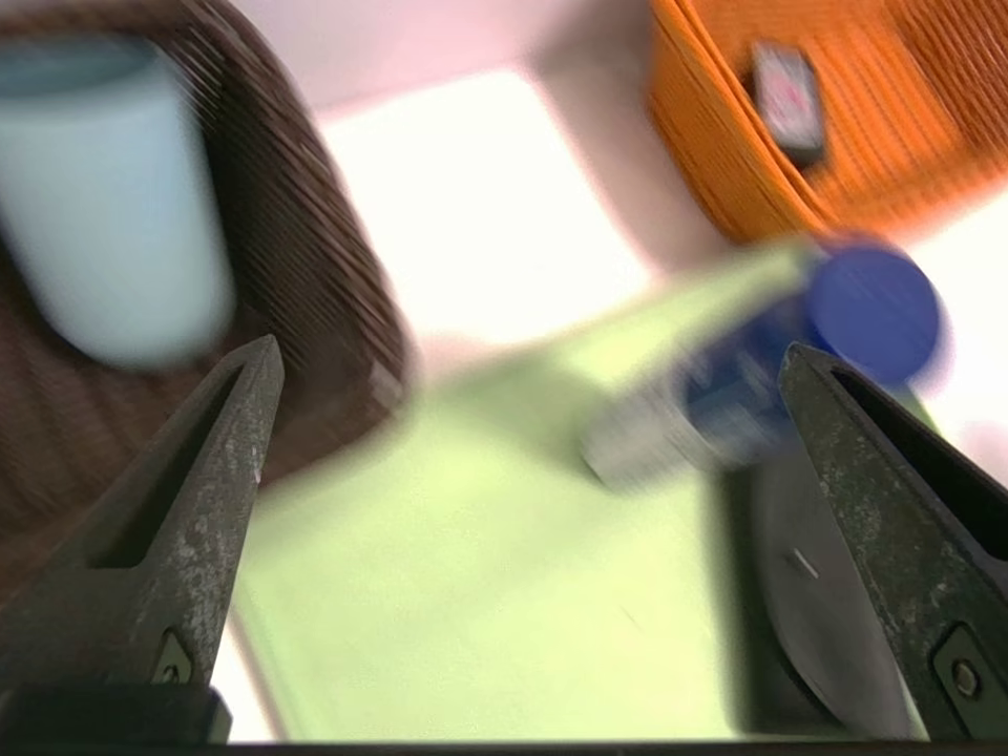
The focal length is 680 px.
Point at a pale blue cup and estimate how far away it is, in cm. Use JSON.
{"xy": [64, 111], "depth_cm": 22.4}
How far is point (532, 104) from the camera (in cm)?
41.7
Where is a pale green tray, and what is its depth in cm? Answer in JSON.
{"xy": [480, 600], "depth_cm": 31.4}
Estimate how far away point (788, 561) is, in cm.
31.9
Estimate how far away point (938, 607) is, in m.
0.080
